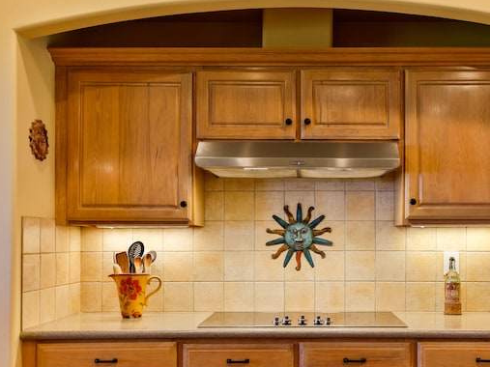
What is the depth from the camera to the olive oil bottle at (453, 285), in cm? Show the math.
Edge pixels: (452, 256), (452, 315)
Physical size parallel to the image plane ~ 29.4 cm
Size in pixels = 315 - 256 = 59 px
Focal length ~ 610 px
Distance = focal length * physical size / size in pixels = 610 * 29.4 / 59 = 304.0 cm
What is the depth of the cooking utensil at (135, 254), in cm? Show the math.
Edge pixels: (142, 242), (129, 272)
Physical size parallel to the image plane ~ 17.0 cm
Size in pixels = sqrt((142 - 129)**2 + (272 - 242)**2) = 33 px
Distance = focal length * physical size / size in pixels = 610 * 17.0 / 33 = 314.2 cm
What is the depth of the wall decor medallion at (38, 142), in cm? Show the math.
Edge pixels: (36, 119), (41, 161)
Physical size parallel to the image plane ~ 19.3 cm
Size in pixels = sqrt((41 - 36)**2 + (161 - 119)**2) = 42 px
Distance = focal length * physical size / size in pixels = 610 * 19.3 / 42 = 280.3 cm
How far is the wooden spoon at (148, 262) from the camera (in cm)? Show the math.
Edge pixels: (150, 251), (144, 273)
Physical size parallel to the image plane ~ 11.6 cm
Size in pixels = sqrt((150 - 144)**2 + (273 - 251)**2) = 23 px
Distance = focal length * physical size / size in pixels = 610 * 11.6 / 23 = 307.7 cm
